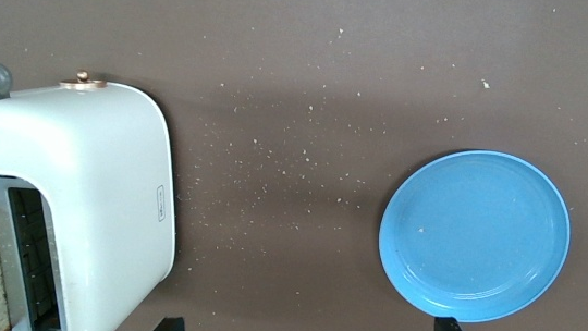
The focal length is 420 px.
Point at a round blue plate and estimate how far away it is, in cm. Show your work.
Pixel: (476, 227)
Endpoints: (379, 236), (568, 236)
Size in the image = 568 - 379 = 189 px
Physical size ≈ 19.9 cm
Depth = focal length · physical size / size in the image = 420 · 19.9 / 189 = 44.2 cm
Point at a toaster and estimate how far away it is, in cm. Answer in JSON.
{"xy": [81, 206], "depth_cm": 31.1}
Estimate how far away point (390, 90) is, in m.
0.43
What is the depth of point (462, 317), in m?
0.47
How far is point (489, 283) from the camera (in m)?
0.47
